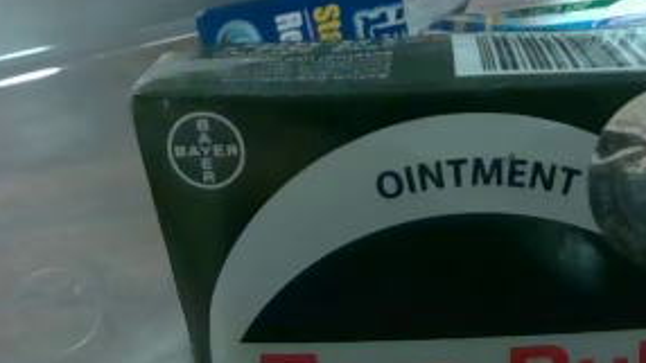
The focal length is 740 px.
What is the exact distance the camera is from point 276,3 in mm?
161

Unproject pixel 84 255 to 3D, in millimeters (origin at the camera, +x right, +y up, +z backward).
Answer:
(-56, -18, -190)

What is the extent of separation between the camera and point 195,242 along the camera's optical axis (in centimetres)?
7.2

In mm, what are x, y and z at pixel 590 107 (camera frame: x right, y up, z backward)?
(23, 6, -61)

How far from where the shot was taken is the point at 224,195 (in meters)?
0.069

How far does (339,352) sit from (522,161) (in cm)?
2.6

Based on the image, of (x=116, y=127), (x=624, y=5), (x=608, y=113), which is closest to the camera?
(x=608, y=113)

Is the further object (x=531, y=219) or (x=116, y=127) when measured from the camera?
(x=116, y=127)

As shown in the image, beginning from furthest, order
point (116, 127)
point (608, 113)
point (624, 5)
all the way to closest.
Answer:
point (116, 127) → point (624, 5) → point (608, 113)

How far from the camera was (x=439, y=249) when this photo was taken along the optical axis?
6.8 centimetres

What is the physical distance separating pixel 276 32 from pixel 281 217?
0.323 ft

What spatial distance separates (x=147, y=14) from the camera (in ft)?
0.632

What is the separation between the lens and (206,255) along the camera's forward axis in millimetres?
72

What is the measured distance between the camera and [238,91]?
0.217ft

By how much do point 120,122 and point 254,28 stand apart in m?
0.050

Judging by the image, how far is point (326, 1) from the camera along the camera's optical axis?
0.161 m

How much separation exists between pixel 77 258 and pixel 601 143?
0.154m

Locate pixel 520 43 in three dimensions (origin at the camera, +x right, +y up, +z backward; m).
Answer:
(0.020, 0.014, -0.071)

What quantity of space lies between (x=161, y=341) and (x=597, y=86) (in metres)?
0.151

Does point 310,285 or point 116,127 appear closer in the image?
point 310,285

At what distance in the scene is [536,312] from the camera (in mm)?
68

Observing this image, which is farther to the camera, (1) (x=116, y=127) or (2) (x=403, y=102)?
(1) (x=116, y=127)
